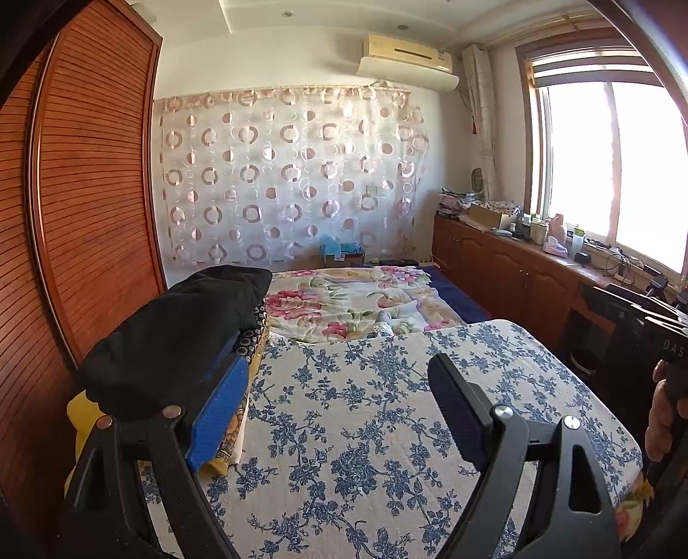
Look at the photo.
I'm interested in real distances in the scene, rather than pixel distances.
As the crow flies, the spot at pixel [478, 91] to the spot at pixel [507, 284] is 1.58 metres.
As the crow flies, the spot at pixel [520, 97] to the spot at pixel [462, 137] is 0.72 metres.
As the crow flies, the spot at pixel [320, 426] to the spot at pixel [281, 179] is 1.85 metres.
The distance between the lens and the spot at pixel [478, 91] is 1.48 metres.
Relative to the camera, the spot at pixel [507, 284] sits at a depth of 1.45 metres.
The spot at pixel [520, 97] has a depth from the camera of 1.25 metres.
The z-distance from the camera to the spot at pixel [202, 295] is 0.29 metres.
